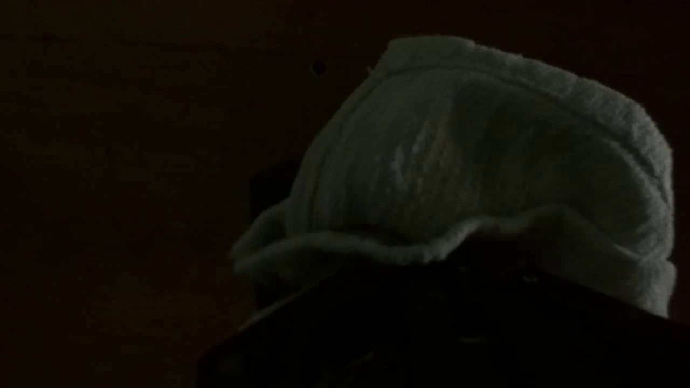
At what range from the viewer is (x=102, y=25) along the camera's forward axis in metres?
0.271

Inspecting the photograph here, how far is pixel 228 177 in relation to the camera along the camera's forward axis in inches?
11.14

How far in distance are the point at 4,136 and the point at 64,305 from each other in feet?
0.455

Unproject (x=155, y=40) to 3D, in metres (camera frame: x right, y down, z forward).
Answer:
(-0.130, -0.106, 0.269)

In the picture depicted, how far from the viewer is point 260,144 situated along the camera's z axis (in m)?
0.276

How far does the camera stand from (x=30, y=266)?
12.43 inches

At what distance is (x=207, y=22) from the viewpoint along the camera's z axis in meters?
0.263

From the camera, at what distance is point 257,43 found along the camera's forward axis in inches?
10.32

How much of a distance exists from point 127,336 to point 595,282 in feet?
1.086

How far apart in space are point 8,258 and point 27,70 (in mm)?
150

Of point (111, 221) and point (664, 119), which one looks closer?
point (664, 119)

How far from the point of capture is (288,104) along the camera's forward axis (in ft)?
0.880

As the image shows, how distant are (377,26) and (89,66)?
0.202 metres

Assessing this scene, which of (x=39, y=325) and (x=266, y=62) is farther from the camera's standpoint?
(x=39, y=325)

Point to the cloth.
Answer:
(442,151)

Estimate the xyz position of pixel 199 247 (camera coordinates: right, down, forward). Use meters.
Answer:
(-0.110, 0.038, 0.296)

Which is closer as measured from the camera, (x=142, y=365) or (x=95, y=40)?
(x=95, y=40)

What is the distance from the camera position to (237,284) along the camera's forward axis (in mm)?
298
